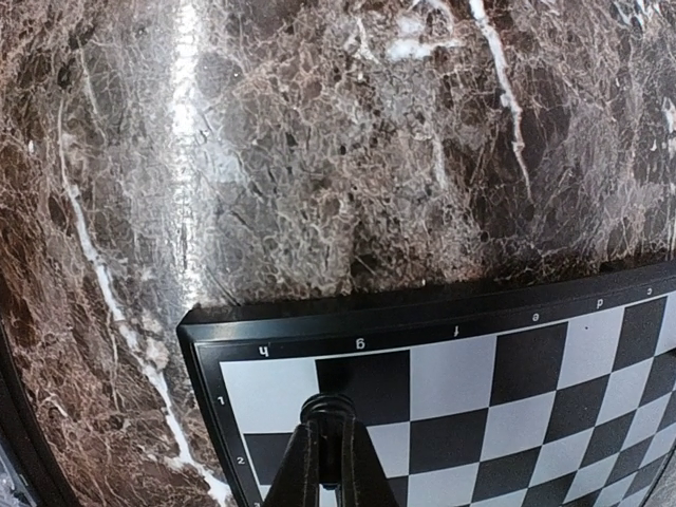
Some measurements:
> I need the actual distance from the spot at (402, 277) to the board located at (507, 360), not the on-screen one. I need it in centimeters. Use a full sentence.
In the real scene, the spot at (402, 277) and the board located at (507, 360) are separated by 5.0 cm, point to point.
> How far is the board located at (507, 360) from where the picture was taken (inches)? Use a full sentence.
The board located at (507, 360) lies at roughly 4.6 in from the camera.
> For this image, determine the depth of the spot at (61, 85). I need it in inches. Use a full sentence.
The range from the camera to the spot at (61, 85) is 4.2 in.
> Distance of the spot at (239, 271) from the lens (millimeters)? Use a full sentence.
From where the picture was taken, the spot at (239, 271) is about 126 mm away.
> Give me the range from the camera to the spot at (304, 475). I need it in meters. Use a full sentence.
Measured from the camera, the spot at (304, 475) is 0.068 m away.
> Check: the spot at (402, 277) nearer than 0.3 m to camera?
Yes.
